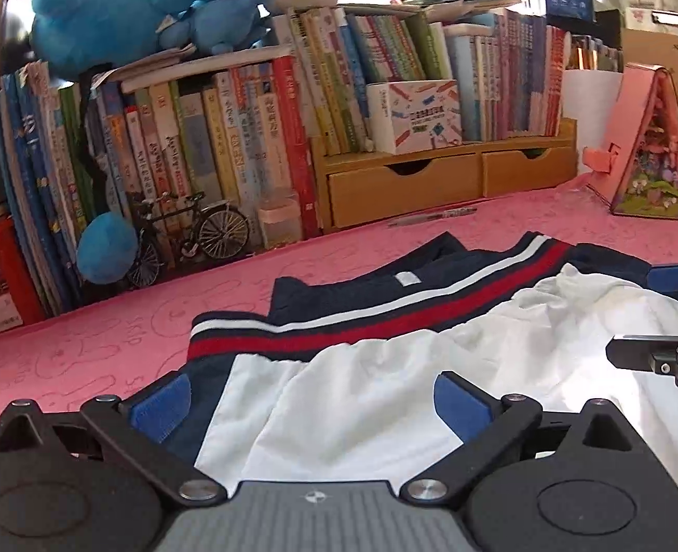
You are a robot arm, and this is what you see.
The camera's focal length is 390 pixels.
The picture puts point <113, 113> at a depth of 35 cm.
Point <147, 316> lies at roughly 35 cm from the camera.
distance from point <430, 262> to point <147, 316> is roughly 27 cm
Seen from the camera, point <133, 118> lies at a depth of 37 cm.
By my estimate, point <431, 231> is 47 cm from the camera.
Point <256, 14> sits 39 cm from the camera.
